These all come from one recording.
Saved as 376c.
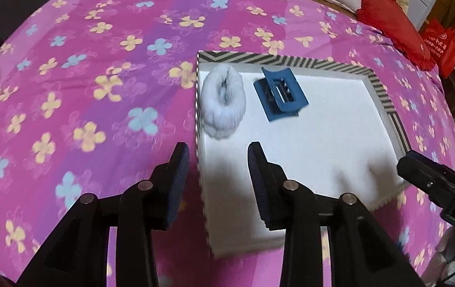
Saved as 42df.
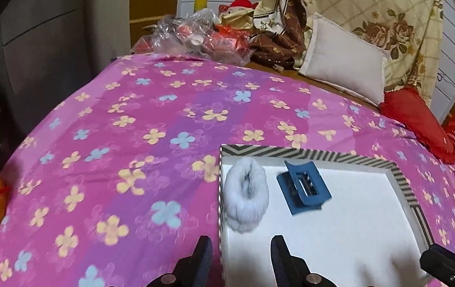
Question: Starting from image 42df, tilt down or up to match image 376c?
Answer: down

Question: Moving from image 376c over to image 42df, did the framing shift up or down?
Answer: up

